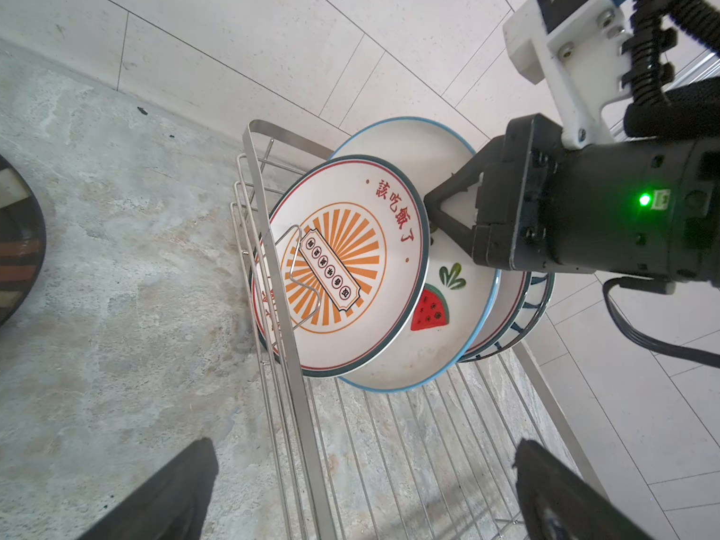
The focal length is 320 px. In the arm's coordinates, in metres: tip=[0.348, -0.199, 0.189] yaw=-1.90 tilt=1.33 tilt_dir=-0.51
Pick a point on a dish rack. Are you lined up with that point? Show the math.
Dish rack: at (393, 466)
Going straight down, the gripper lands: below the picture
Offset right in the picture ≈ 0.171 m
Offset up in the picture ≈ 0.071 m
Picture right, in the arm's axes = (cos(yaw), sin(yaw)) = (cos(-1.90), sin(-1.90)) = (-0.323, -0.946)
Picture up, in the arm's axes = (-sin(yaw), cos(yaw)) = (0.946, -0.323)
Move = offset right × picture right + offset up × picture up = 0.171 × (-0.323, -0.946) + 0.071 × (0.946, -0.323) = (0.012, -0.185) m
Target = tip + move = (0.348, -0.199) + (0.012, -0.185) = (0.360, -0.384) m
Length of the move = √(0.012² + (-0.185)²) = 0.185 m
Lined up (within 0.02 m)? 0.185 ≥ 0.02, so no
